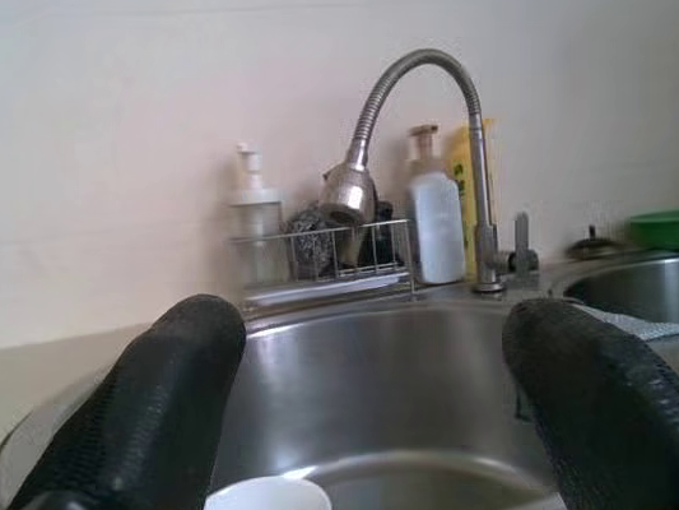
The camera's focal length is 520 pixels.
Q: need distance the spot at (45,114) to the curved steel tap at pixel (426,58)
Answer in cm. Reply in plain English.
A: 39.8cm or so.
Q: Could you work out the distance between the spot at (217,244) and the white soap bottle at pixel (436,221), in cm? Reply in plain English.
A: 25.3cm
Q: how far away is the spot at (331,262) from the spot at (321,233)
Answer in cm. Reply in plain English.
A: I get 3.5cm.
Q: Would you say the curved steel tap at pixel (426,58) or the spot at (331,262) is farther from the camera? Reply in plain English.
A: I think the spot at (331,262).
